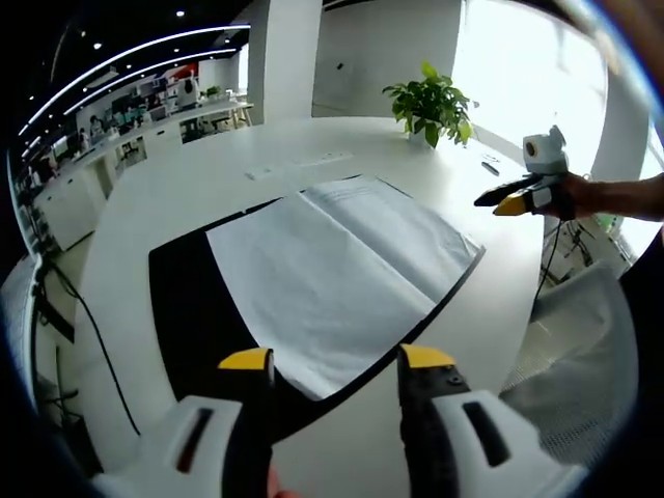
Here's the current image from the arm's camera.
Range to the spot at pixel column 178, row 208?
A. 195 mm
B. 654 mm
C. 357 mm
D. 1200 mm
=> C. 357 mm
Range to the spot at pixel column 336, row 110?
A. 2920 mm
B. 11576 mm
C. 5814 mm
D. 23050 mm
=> A. 2920 mm
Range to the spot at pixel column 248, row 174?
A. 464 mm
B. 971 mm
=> A. 464 mm
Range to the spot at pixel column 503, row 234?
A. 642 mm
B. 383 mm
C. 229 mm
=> B. 383 mm
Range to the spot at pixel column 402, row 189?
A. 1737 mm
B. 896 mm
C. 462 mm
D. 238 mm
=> C. 462 mm
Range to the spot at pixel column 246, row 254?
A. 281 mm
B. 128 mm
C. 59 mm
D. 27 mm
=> A. 281 mm
